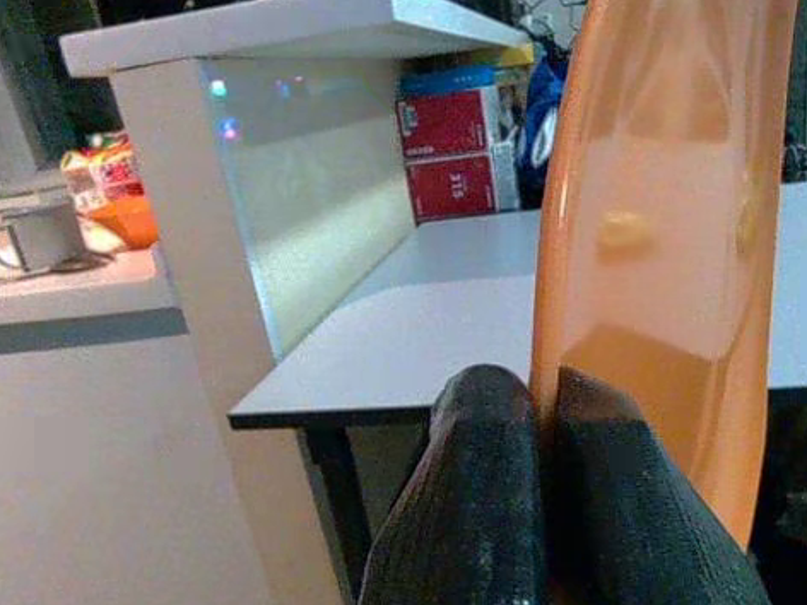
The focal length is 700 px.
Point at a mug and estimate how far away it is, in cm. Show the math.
Pixel: (45, 233)
Endpoints: (27, 208), (41, 270)
Size in pixels = sqrt((41 - 27)^2 + (270 - 208)^2) = 64 px
Physical size: about 7.4 cm
Depth = focal length * physical size / size in pixels = 700 * 7.4 / 64 = 80.9 cm
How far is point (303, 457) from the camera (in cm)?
75.4
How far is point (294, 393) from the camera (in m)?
0.571
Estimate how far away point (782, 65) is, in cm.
18.8
